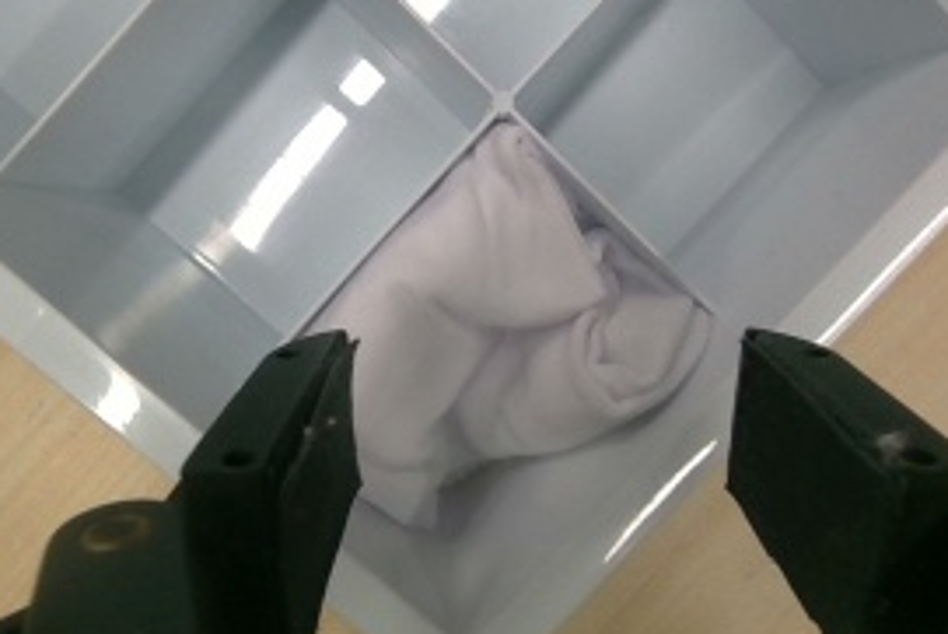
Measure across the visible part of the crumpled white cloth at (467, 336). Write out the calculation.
True span ~ 5.6 cm
Opposite edges: (377, 245), (576, 448)
Span in pixels = sqrt((576 - 377)**2 + (448 - 245)**2) = 284 px
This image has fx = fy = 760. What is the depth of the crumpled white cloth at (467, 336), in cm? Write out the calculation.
Distance from the camera = focal length * true span / span in pixels = 760 * 5.6 / 284 = 15.0 cm
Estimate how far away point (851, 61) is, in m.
0.179
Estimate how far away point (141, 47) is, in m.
0.144
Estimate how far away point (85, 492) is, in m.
0.200
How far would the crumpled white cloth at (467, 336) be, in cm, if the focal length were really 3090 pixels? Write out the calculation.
Distance from the camera = focal length * true span / span in pixels = 3090 * 5.6 / 284 = 60.9 cm
